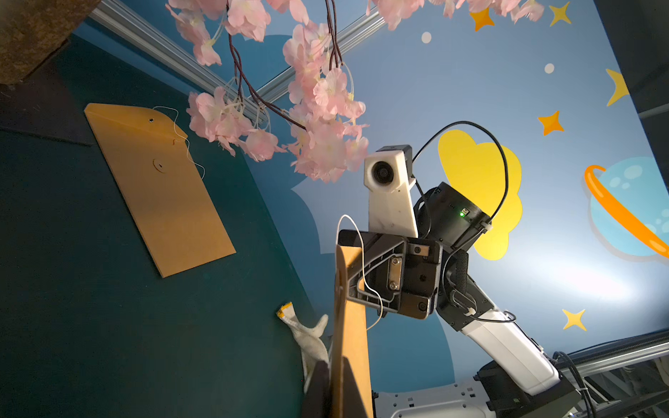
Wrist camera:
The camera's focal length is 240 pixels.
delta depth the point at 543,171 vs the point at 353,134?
0.326 m

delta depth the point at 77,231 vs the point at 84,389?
0.051 m

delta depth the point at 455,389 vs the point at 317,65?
0.140 m

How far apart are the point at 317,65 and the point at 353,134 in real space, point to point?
0.087 m

